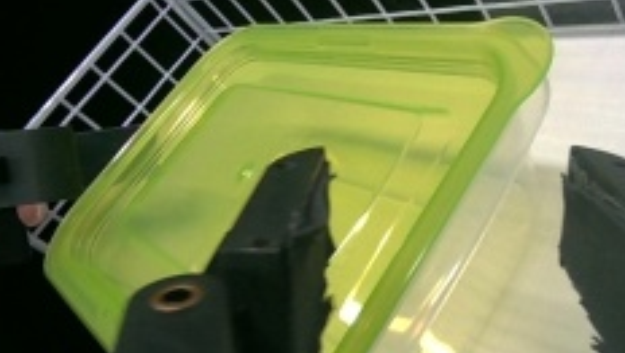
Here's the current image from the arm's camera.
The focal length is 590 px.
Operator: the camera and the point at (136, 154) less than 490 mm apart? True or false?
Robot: true
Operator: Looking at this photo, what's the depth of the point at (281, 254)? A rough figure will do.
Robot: approximately 7 cm
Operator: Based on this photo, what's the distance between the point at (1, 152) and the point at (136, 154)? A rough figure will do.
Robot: approximately 6 cm
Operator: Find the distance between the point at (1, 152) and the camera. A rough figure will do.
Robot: approximately 20 cm
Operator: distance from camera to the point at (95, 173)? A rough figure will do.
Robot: approximately 26 cm
